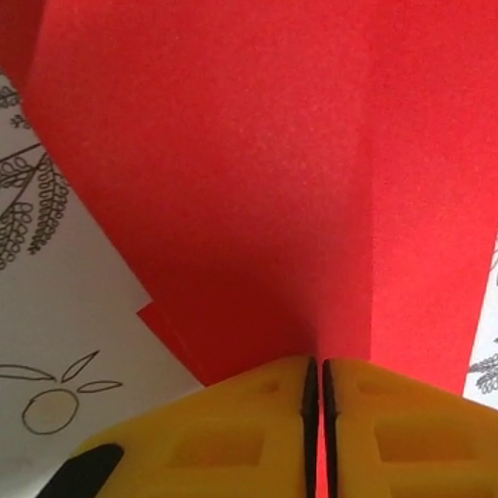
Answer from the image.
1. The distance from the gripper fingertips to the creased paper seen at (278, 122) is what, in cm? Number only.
4
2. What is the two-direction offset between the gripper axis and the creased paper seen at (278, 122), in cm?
left 1; up 4
